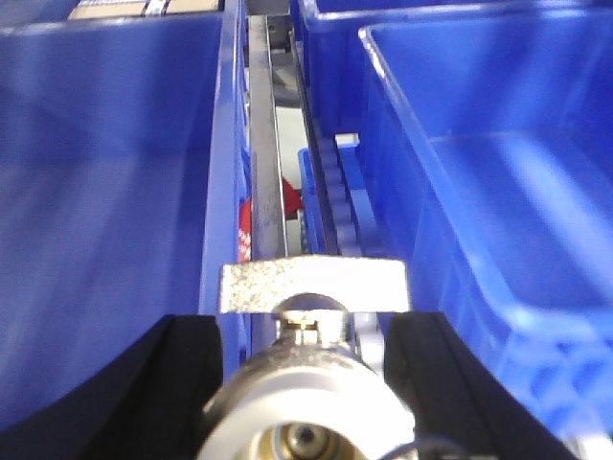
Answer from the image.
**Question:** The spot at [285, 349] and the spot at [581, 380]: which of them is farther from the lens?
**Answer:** spot at [581, 380]

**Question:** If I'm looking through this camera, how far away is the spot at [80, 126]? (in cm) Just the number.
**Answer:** 57.3

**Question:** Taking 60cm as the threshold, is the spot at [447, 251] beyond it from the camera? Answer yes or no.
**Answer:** no

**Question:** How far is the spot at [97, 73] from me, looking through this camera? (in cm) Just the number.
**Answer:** 53.1

